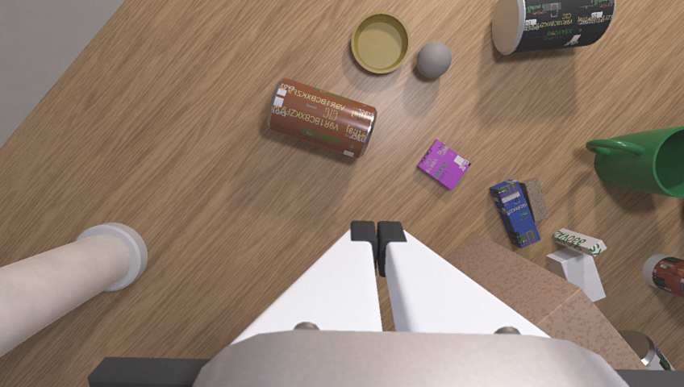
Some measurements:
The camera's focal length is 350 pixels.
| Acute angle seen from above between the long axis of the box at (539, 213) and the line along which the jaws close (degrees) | 71 |
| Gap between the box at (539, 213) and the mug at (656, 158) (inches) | 3 |
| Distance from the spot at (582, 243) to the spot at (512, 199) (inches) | 4 |
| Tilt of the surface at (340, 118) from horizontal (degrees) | 8 |
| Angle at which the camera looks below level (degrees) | 84 |
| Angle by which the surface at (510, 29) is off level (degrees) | 90 |
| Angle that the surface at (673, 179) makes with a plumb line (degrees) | 3 |
